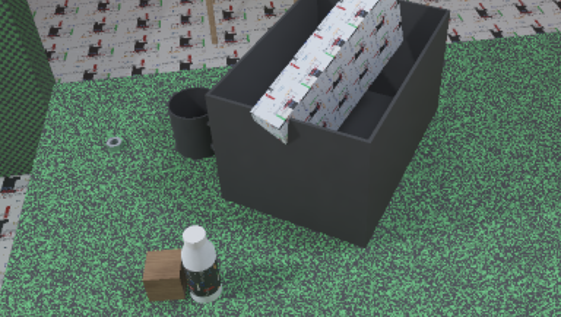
> Depth check: is the mug at (190,130) in front of the bottle at (200,266) from the camera's point of view?
No
> Tell me the distance from the viewpoint to the spot at pixel (249,59). [m] Leave out the unit.
1.022
> Distance of the block at (164,275) from the lens? [m] Leave out the unit.
0.920
